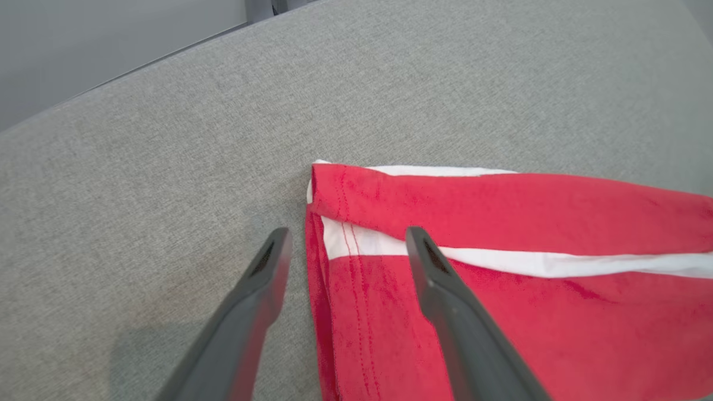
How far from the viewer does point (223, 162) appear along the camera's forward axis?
172mm

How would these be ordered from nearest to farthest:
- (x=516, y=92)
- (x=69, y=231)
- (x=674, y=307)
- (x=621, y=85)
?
(x=69, y=231) < (x=674, y=307) < (x=516, y=92) < (x=621, y=85)

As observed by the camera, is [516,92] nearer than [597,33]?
Yes

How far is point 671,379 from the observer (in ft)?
0.54

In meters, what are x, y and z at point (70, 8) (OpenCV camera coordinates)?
(-0.316, -0.213, 0.296)

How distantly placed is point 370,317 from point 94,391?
13.6 cm

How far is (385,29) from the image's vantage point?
0.748 feet

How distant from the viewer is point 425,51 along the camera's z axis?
0.23 m

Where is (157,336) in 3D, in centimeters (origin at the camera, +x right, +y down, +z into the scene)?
(-9.9, 6.8, 14.3)

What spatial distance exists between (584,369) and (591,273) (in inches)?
2.15

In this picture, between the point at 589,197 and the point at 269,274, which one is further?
the point at 589,197

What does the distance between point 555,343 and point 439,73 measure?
0.20m

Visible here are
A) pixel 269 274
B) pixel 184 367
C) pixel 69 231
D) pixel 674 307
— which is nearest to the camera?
pixel 184 367

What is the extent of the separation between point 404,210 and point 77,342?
0.18 metres

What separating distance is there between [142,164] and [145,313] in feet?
0.26

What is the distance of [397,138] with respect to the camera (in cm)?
20.2

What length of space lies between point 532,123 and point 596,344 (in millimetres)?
166

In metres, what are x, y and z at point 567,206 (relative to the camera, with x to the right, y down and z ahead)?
(0.132, 0.004, 0.182)

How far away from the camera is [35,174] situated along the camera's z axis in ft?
0.49

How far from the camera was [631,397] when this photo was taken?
0.16 metres

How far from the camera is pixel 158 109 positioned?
0.17 m

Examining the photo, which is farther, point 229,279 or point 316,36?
point 316,36

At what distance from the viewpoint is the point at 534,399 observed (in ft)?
0.17
